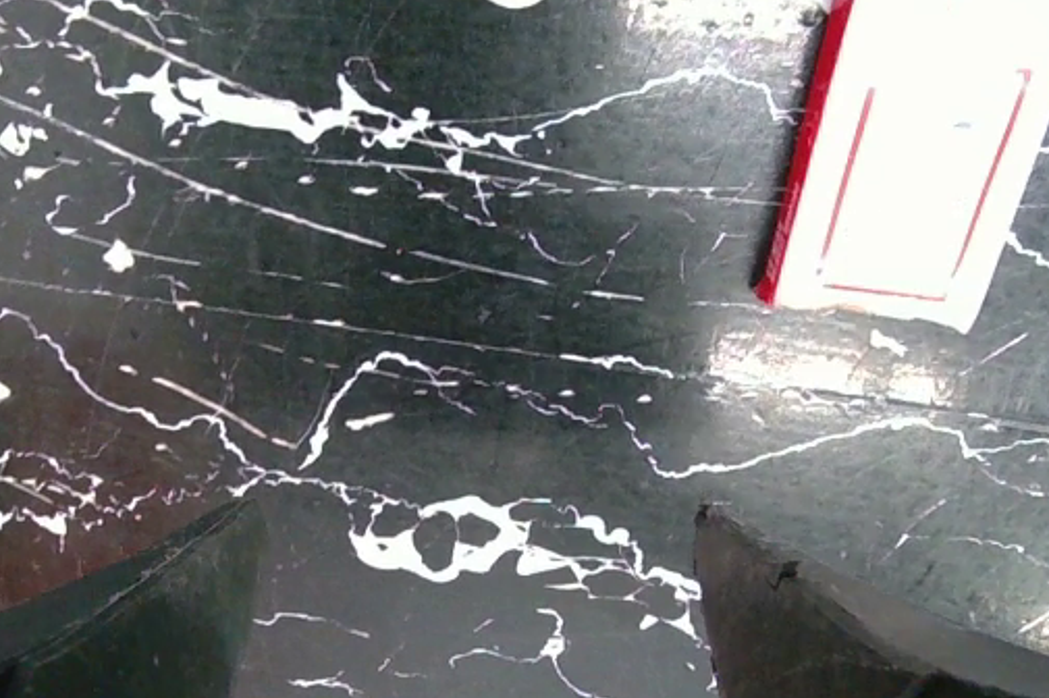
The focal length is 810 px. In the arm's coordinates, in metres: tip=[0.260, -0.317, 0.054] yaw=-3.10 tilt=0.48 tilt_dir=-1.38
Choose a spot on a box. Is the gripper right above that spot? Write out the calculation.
Box: pixel (960, 13)
Where the gripper would land: (490, 437)
Error right in the picture ≈ 0.079 m
Error up in the picture ≈ 0.088 m
Picture right, in the arm's axes = (cos(yaw), sin(yaw)) = (cos(-3.10), sin(-3.10)) = (-0.999, -0.042)
Picture up, in the arm's axes = (-sin(yaw), cos(yaw)) = (0.042, -0.999)
Move = error right × picture right + error up × picture up = 0.079 × (-0.999, -0.042) + 0.088 × (0.042, -0.999) = (-0.075, -0.091) m
Target = tip + move = (0.260, -0.317) + (-0.075, -0.091) = (0.185, -0.408) m
Length of the move = √((-0.075)² + (-0.091)²) = 0.118 m
Lined up (within 0.02 m)? 0.118 ≥ 0.02, so no
